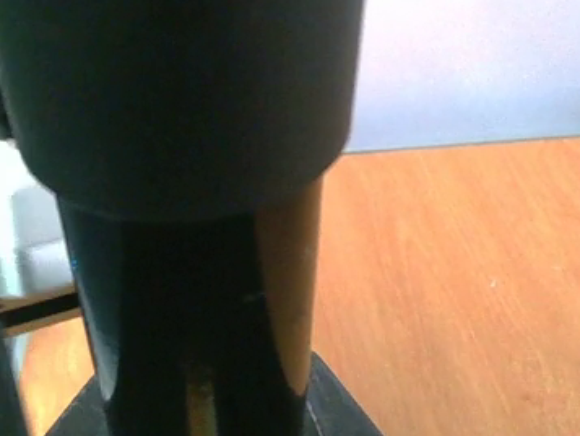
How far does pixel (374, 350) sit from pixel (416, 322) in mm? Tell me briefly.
~45 millimetres
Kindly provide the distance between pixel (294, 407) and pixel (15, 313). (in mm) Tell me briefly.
Just about 170 millimetres.
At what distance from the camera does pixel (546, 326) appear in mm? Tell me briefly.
Roughly 537 millimetres from the viewpoint.
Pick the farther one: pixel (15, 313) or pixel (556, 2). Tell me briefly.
Pixel (556, 2) lies farther out.
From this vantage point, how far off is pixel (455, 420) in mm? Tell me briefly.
Its depth is about 472 millimetres.
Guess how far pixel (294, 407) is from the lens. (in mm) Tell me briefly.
I'd say 67 millimetres.
